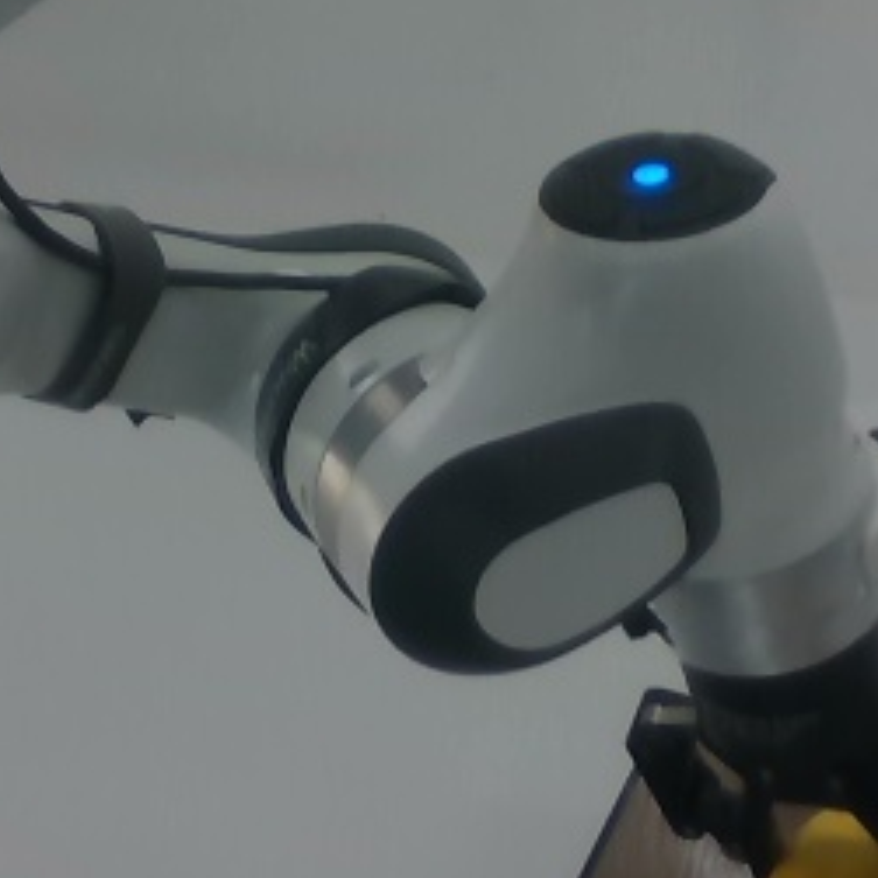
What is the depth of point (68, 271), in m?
0.653
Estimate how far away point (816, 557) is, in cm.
67.7
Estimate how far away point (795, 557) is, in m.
0.676
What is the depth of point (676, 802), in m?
0.822
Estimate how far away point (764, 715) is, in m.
0.727
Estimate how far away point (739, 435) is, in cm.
64.3
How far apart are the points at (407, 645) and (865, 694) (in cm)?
18.4
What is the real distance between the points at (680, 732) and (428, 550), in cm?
23.1
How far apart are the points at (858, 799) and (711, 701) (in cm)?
7.4
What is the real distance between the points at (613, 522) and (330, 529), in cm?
8.8
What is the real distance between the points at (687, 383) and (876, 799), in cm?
22.7
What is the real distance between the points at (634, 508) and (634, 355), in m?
0.045
